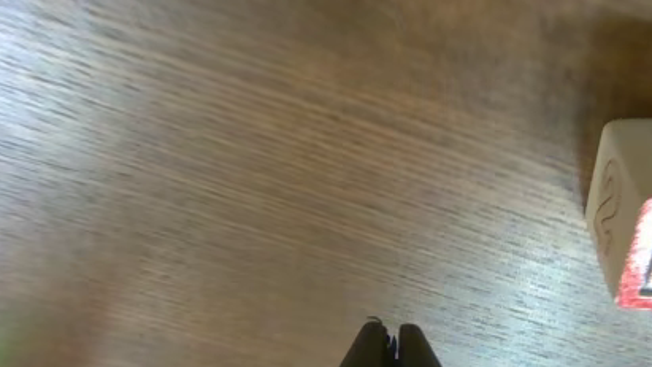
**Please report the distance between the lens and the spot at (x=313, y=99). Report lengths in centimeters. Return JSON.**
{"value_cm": 12.6}

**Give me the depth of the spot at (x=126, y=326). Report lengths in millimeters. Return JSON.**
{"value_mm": 193}

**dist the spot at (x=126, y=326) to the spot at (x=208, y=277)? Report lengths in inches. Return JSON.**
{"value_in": 1.8}

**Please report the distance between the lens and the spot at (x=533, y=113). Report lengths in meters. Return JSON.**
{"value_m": 0.116}

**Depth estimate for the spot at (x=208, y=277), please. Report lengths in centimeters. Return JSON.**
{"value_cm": 17.0}

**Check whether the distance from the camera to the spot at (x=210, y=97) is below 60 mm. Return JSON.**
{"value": false}

